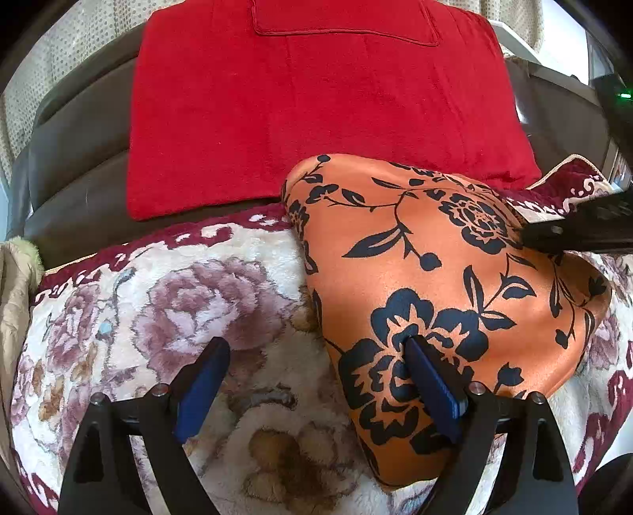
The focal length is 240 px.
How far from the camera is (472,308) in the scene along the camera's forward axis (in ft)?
0.302

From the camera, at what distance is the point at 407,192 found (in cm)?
13.7

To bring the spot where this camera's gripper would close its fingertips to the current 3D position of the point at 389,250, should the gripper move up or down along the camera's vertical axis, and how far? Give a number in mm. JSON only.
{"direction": "up", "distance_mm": 45}

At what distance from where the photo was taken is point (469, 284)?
9.6cm

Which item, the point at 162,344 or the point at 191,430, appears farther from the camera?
the point at 162,344

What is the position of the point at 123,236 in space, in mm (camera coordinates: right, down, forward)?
(-292, -52, 279)

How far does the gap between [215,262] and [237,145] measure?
0.178m

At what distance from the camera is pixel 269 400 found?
12.6 centimetres

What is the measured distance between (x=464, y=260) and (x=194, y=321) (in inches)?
6.99

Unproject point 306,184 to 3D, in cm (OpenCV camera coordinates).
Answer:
(-0.7, -6.4, 16.9)

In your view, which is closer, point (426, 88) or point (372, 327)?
point (372, 327)

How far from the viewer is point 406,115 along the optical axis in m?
0.293

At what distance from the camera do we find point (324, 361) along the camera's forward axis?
5.65 inches

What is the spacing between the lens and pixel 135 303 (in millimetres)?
165

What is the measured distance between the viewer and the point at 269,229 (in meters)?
0.235

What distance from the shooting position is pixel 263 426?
0.374 feet

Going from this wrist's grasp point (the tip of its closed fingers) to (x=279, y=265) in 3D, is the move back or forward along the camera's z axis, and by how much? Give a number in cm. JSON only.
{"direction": "forward", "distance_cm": 7.0}

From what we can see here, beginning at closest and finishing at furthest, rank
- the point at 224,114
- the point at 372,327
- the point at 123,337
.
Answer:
the point at 372,327 → the point at 123,337 → the point at 224,114

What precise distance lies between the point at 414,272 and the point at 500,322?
49 mm

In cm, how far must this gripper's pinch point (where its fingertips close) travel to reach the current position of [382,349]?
4.2

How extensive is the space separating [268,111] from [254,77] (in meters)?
0.067

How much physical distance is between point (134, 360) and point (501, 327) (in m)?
0.219

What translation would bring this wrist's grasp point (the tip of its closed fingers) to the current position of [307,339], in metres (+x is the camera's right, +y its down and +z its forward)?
(-0.005, 0.010, 0.024)

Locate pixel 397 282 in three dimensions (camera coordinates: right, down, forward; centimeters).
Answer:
(3.8, 0.5, 10.8)

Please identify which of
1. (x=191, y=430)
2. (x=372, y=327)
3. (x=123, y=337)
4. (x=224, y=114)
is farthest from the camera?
(x=224, y=114)

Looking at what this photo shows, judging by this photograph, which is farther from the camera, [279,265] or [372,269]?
[279,265]

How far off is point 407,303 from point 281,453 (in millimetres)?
102
